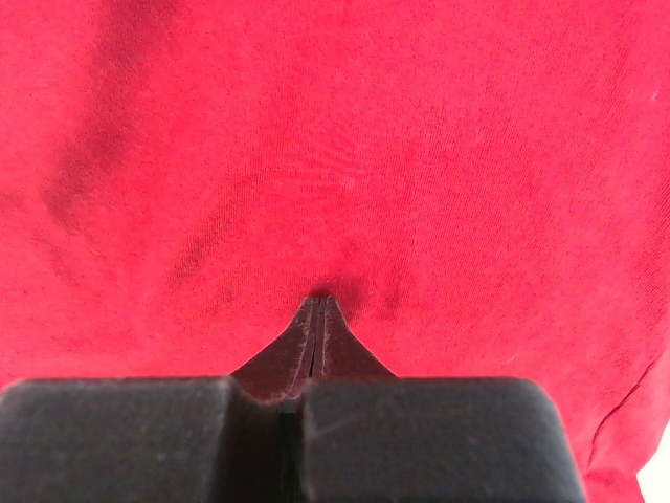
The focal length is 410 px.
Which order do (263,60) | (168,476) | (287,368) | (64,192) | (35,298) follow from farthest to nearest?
(35,298)
(64,192)
(263,60)
(287,368)
(168,476)

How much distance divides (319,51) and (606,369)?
0.160 meters

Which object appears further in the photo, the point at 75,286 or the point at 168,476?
the point at 75,286

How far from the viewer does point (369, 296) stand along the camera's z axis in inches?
5.78

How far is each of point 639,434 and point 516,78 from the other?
0.550 ft

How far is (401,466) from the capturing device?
0.030m

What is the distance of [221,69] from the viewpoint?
108 mm

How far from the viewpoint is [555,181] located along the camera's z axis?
12.2 centimetres

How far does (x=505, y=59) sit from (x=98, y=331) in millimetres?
167

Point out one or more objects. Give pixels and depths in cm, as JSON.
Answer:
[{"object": "fabric", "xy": [345, 126], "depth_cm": 11.5}]

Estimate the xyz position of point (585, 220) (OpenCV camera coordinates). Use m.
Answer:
(0.079, -0.010, 0.129)

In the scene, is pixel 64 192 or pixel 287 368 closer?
pixel 287 368

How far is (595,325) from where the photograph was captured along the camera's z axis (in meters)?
0.152

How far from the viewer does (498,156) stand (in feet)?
0.389

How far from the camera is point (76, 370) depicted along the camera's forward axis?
0.172 m

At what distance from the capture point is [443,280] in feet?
0.467

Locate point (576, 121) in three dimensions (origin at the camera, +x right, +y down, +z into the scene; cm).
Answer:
(6.6, -3.7, 11.2)

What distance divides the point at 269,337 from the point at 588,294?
118 millimetres
